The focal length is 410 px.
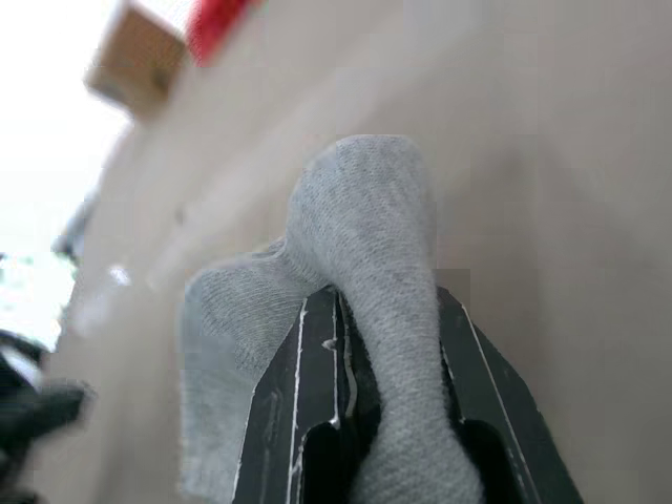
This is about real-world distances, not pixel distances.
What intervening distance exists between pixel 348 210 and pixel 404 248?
0.56 inches

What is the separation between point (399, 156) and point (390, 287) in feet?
0.108

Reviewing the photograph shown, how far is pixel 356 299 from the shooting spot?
0.071m

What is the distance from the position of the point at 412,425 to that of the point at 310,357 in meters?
0.019

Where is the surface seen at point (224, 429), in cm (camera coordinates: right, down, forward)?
(-3.1, 5.1, 11.5)

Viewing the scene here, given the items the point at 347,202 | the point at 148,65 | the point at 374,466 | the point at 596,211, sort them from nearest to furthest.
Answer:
the point at 374,466
the point at 347,202
the point at 596,211
the point at 148,65

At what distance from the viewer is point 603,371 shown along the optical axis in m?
0.092

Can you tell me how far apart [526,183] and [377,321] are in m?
0.084

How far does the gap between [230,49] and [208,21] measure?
0.060 m

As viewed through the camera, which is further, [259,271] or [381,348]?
[259,271]

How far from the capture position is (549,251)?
0.111m

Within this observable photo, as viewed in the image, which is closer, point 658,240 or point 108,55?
point 658,240

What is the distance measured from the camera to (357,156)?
0.085 m

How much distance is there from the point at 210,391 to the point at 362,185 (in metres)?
0.075

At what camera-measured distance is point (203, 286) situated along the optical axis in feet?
0.358

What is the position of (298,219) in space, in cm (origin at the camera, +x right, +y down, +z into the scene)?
(-0.9, -0.7, 9.6)

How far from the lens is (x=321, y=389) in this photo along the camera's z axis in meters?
0.060

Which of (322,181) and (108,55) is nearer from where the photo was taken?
(322,181)

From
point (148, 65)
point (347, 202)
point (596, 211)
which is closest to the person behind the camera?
point (347, 202)

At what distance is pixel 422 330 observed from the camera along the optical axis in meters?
0.063

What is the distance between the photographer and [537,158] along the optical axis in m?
0.124

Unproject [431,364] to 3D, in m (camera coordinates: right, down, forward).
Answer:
(0.014, 0.017, 0.061)

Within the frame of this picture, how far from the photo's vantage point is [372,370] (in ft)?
0.207
